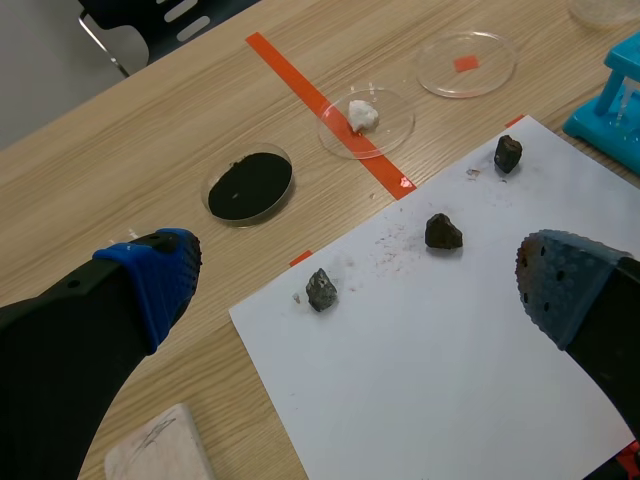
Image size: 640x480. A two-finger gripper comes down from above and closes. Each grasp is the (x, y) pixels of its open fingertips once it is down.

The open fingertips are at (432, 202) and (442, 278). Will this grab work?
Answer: Yes

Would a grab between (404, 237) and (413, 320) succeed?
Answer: No

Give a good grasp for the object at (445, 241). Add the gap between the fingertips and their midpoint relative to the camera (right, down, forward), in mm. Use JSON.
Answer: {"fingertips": [[410, 236], [477, 239]], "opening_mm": 47, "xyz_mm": [88, -7, 289]}

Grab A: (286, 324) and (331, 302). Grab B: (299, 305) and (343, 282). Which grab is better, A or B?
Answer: B

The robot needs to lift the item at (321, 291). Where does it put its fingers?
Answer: [[296, 309], [346, 279]]

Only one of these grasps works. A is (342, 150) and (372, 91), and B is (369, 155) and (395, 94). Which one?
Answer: A

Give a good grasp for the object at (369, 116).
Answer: [[338, 124], [388, 113]]

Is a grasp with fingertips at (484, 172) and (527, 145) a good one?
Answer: Yes

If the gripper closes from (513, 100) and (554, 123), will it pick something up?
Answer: No

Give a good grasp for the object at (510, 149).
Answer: [[480, 155], [534, 163]]

